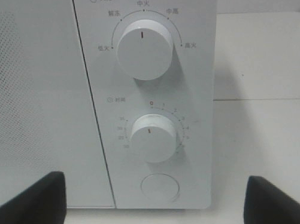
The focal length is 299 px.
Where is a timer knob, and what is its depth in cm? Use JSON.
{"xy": [153, 135], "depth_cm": 22.6}
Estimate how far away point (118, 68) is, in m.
0.217
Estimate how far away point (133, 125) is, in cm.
23.9
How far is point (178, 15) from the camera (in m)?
0.196
